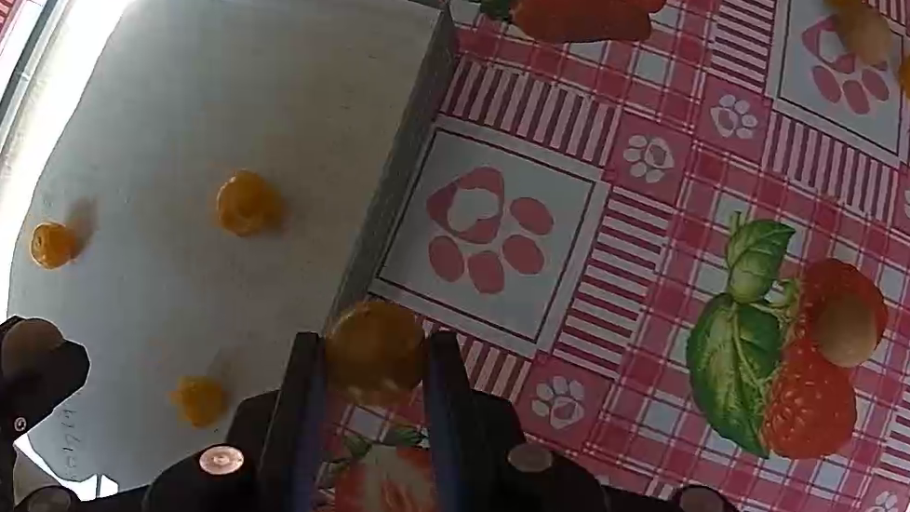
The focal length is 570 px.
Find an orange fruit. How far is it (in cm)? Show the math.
Position in the image: (247, 208)
Endpoints: (224, 183), (270, 229)
Apparent size = √((270 − 224)² + (229 − 183)²) = 65 px
True size ≈ 2.5 cm
Distance from the camera = focal length × true size / apparent size = 570 × 2.5 / 65 = 21.9 cm
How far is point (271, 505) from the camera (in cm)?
6.9
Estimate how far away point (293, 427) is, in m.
0.083
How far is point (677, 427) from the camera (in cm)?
17.0
